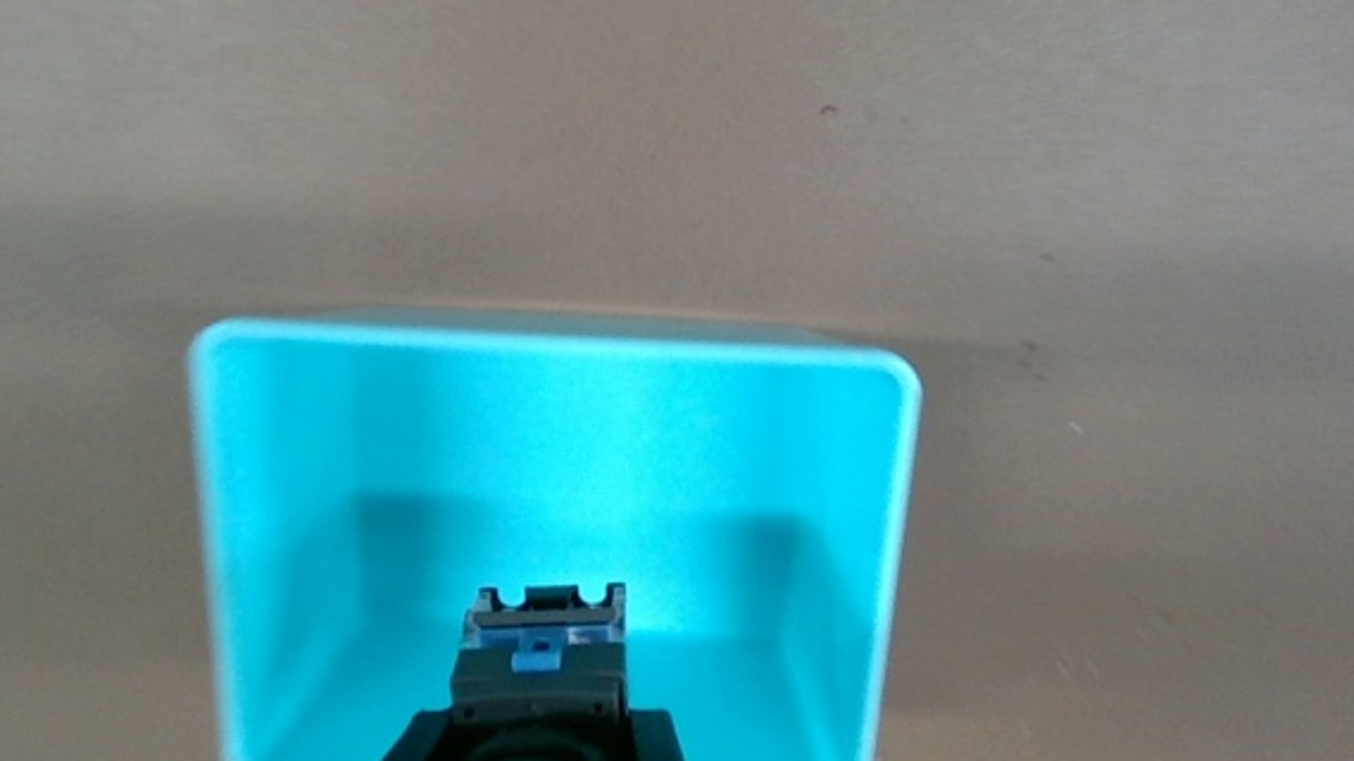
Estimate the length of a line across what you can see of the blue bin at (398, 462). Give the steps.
Actual span ≈ 14.2 cm
Opposite edges: (205, 542), (894, 588)
Span in pixels = √((894 − 205)² + (588 − 542)²) = 691 px
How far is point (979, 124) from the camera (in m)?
0.23
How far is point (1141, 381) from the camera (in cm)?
24.4
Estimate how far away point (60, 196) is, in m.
0.25
